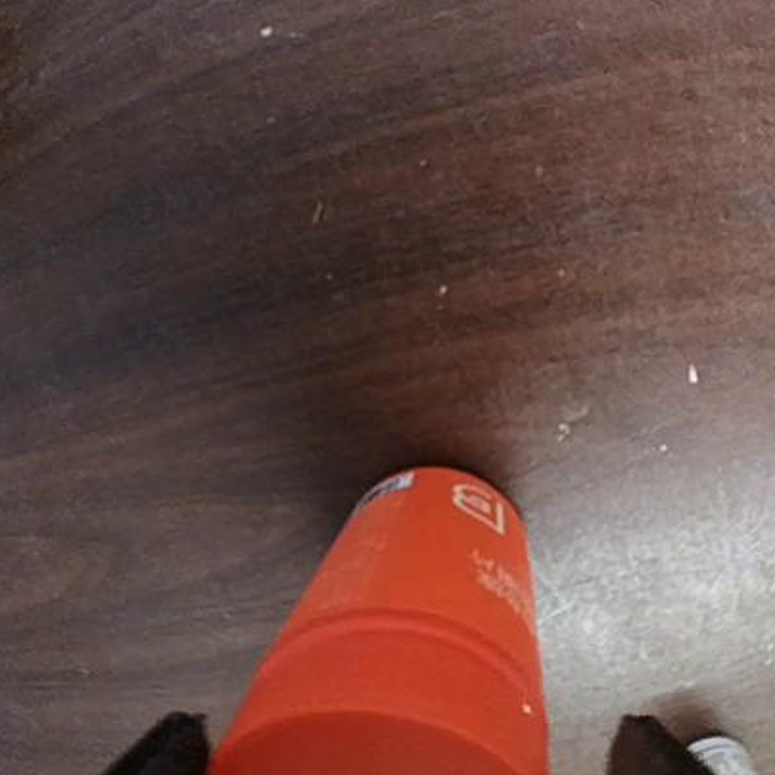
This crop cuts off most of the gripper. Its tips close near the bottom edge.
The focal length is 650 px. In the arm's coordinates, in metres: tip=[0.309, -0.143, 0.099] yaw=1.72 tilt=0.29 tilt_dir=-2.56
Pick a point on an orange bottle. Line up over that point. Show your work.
Orange bottle: at (386, 741)
Where the gripper would land: (413, 755)
Gap right in the picture ≈ -0.002 m
Gap up in the picture ≈ 0.015 m
Picture right, in the arm's axes = (cos(yaw), sin(yaw)) = (cos(1.72), sin(1.72)) = (-0.149, 0.989)
Picture up, in the arm's axes = (-sin(yaw), cos(yaw)) = (-0.989, -0.149)
Move = gap right × picture right + gap up × picture up = -0.002 × (-0.149, 0.989) + 0.015 × (-0.989, -0.149) = (-0.015, -0.004) m
New position = tip + move = (0.309, -0.143) + (-0.015, -0.004) = (0.294, -0.147) m
Length of the move = √((-0.015)² + (-0.004)²) = 0.016 m
Lined up to begin with (within 0.02 m)? 0.016 < 0.02, so yes
